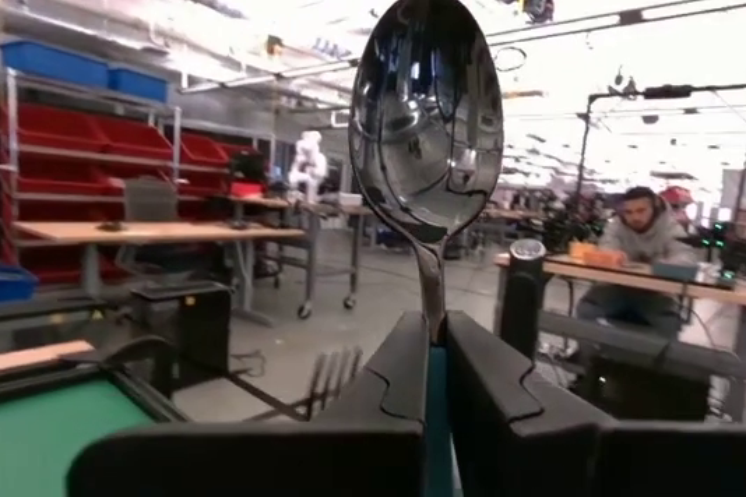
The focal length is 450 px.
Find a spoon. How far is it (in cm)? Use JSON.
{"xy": [428, 109], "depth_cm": 10.9}
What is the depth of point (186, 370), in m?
2.41
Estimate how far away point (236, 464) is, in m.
0.04
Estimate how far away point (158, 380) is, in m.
0.67
